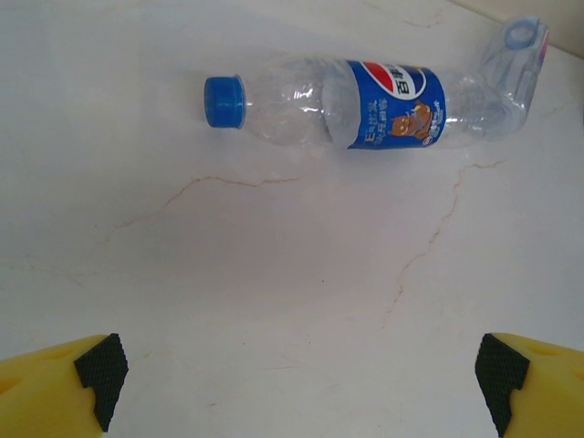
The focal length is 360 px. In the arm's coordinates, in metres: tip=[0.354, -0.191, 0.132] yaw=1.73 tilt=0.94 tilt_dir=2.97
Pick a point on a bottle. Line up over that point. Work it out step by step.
Bottle: at (303, 99)
Spot straight below the gripper: (212, 365)
Gap right in the image: about 0.036 m
Gap up in the image: about 0.154 m
Image right, in the arm's axes = (cos(yaw), sin(yaw)) = (cos(1.73), sin(1.73)) = (-0.159, 0.987)
Image up, in the arm's axes = (-sin(yaw), cos(yaw)) = (-0.987, -0.159)
Move = gap right * image right + gap up * image up = 0.036 * (-0.159, 0.987) + 0.154 * (-0.987, -0.159) = (-0.158, 0.011) m
New position = tip + move = (0.354, -0.191) + (-0.158, 0.011) = (0.196, -0.180) m
Length of the move = sqrt((-0.158)^2 + 0.011^2) = 0.158 m
Lined up already (within 0.02 m)? 0.158 >= 0.02, so no
